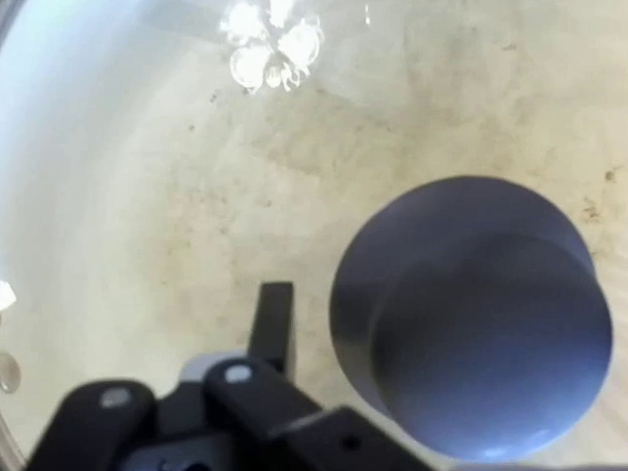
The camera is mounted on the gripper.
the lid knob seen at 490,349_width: 6.5 cm
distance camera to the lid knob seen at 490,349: 15.4 cm
